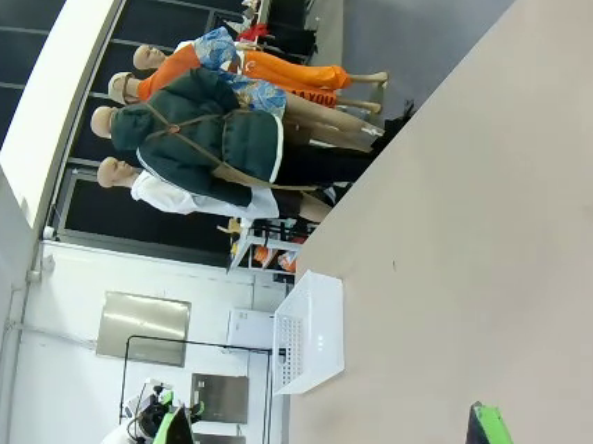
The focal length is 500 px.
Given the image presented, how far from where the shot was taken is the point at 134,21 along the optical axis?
5042mm

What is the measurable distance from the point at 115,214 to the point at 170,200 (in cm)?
232.5

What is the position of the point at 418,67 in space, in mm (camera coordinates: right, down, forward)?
(684, -896, 2741)

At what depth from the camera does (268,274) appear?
15.104 ft

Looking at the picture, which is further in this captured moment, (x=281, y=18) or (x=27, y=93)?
(x=281, y=18)

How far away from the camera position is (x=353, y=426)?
83.6 centimetres

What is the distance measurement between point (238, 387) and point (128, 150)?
2.69 metres

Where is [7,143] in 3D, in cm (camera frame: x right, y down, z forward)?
(-260.8, -74.3, 400.8)

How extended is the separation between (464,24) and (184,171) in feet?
5.04

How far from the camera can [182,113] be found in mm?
2189

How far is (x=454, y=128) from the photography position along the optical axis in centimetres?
67.8

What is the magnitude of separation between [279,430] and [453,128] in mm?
3972

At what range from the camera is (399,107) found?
114.35 inches

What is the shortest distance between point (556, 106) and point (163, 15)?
547.3 cm

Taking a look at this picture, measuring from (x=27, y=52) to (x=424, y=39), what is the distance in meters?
3.66

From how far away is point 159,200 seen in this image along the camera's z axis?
2443 mm

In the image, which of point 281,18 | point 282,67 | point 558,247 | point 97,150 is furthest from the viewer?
point 281,18

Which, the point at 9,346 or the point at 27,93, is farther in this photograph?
the point at 27,93

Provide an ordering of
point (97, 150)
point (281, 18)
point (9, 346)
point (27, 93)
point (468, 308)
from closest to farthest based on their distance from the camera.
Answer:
point (468, 308) → point (9, 346) → point (27, 93) → point (97, 150) → point (281, 18)

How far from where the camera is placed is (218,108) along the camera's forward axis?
2303 mm

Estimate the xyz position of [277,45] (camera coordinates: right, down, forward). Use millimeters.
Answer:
(-224, -1852, 5063)

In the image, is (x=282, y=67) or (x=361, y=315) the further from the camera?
(x=282, y=67)

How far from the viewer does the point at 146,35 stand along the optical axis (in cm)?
503.8
